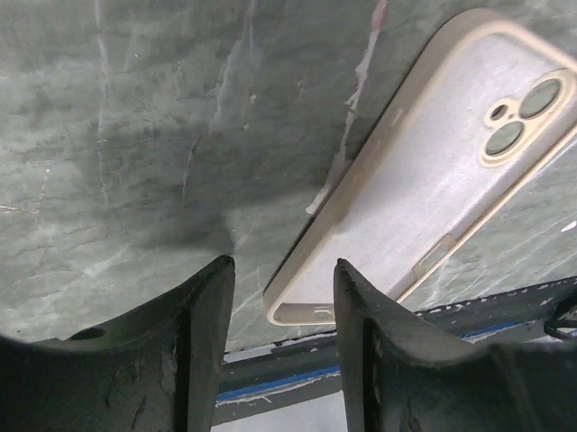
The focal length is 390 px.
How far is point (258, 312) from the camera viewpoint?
7.83 inches

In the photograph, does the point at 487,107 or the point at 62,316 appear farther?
the point at 62,316

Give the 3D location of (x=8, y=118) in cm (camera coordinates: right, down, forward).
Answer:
(-6.6, -2.3, 9.4)

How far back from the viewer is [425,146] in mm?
136

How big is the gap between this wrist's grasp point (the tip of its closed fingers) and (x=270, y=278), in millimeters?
31

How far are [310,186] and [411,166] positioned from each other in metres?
0.038

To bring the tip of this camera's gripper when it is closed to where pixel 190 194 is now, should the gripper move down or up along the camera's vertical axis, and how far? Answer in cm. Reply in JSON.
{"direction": "up", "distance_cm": 2.5}

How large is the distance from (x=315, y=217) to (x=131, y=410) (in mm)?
104

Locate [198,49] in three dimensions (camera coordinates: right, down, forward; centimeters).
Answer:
(-2.2, -4.0, 9.4)

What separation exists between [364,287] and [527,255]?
0.618 feet

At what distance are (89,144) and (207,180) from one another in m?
0.035

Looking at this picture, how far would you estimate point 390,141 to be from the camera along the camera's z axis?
12.6cm

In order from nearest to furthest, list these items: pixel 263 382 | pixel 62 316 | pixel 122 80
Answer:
pixel 122 80
pixel 62 316
pixel 263 382

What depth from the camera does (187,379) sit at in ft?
0.297

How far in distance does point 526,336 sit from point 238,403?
0.290 m

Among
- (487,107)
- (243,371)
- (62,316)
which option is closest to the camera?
(487,107)

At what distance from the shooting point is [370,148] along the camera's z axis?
0.427ft

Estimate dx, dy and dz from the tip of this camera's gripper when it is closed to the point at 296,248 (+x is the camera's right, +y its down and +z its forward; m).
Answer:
(0.005, -0.004, 0.016)

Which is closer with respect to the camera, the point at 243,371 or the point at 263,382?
the point at 243,371

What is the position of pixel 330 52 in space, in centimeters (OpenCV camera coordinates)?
(1.1, -4.4, 10.4)

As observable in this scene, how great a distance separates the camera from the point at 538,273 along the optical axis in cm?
27.3

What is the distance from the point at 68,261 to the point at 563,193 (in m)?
0.231

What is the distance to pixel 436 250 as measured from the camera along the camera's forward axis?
0.194 metres

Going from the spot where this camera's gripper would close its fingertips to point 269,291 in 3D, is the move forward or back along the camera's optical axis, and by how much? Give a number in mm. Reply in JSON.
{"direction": "forward", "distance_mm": 33}

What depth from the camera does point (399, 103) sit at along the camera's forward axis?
120mm

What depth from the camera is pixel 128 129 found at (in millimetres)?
104
